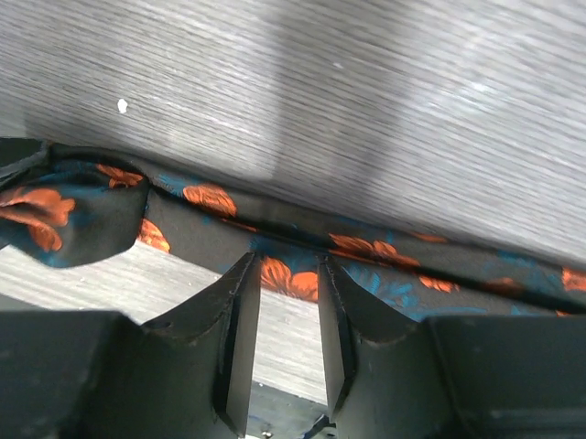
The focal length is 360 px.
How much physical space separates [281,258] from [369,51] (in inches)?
3.41

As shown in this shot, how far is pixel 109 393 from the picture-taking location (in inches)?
1.32

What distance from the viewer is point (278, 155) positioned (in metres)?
0.136

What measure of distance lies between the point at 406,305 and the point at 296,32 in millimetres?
117

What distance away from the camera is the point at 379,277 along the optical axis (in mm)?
151

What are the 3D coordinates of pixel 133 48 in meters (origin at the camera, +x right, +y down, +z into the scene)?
(-0.054, -0.058, 0.119)

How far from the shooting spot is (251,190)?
0.149 metres

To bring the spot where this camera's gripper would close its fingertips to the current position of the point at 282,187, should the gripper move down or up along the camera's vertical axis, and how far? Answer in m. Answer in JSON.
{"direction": "up", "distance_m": 0.031}

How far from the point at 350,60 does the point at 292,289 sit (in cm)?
9.8

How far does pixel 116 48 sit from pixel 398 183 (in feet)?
0.359

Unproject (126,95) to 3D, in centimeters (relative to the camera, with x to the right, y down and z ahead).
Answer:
(-6.2, -4.6, 13.1)

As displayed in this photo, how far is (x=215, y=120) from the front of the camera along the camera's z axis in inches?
5.16

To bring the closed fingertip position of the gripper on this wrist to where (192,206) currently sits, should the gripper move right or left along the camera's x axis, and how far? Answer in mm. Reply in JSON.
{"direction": "left", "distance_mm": 41}

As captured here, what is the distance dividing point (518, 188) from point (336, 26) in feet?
0.273

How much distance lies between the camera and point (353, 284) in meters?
0.106

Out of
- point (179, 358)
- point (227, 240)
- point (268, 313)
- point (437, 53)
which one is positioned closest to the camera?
point (179, 358)

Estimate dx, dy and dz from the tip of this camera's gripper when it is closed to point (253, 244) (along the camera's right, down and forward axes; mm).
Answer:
(-15, -7, 4)

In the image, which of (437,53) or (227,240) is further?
(227,240)

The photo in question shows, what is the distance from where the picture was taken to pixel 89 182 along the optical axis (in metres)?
0.138

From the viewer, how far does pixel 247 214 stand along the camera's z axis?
0.150 metres

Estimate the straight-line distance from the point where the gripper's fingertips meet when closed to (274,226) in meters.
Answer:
0.016

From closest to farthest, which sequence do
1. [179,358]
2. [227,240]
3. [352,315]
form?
1. [179,358]
2. [352,315]
3. [227,240]

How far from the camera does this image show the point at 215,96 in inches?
4.92

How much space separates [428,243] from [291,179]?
60 mm

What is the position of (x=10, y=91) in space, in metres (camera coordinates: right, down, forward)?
(-0.112, -0.051, 0.140)

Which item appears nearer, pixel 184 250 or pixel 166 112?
pixel 166 112
